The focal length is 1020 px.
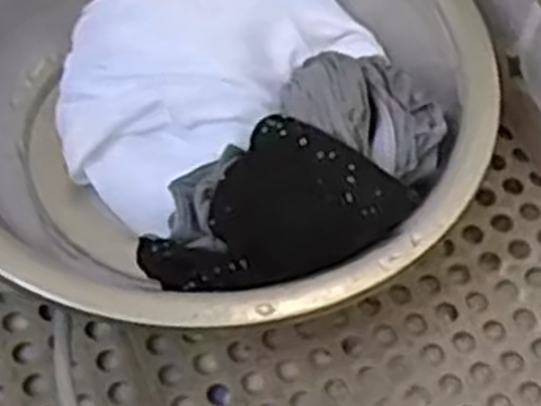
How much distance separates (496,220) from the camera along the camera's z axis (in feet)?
2.04

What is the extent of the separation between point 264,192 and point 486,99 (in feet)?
0.46

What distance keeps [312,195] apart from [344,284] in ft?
0.15

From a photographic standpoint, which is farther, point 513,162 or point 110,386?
point 513,162

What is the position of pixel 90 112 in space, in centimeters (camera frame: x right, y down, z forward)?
(-10.7, -5.4, 59.7)

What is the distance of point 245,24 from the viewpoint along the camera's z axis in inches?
23.46

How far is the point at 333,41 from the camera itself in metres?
0.63

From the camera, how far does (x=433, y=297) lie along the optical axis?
0.59 meters

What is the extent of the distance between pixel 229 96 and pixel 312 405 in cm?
17.4

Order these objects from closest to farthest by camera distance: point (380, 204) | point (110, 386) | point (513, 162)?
point (380, 204) < point (110, 386) < point (513, 162)

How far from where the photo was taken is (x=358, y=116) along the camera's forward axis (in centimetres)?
52.6

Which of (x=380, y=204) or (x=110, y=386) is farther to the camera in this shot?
(x=110, y=386)

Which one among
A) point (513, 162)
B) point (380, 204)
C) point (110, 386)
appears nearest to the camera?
point (380, 204)

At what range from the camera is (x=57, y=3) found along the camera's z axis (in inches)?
27.32

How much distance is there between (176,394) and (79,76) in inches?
7.94

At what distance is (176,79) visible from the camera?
0.56 metres

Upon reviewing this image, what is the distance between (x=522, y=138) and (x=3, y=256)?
0.35 metres

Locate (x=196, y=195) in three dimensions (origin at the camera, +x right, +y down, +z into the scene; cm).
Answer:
(-3.8, -0.4, 52.2)

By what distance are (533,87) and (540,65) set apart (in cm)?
1.7

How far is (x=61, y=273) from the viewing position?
1.582ft

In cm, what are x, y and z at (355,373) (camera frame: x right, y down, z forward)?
(4.6, 9.3, 56.1)

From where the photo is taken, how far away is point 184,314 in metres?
0.47
